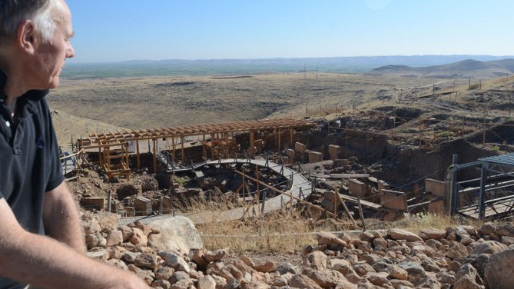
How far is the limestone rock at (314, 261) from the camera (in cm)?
428.1
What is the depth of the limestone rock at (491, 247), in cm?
427.7
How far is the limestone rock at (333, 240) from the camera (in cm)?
527.7
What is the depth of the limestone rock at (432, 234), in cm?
582.6
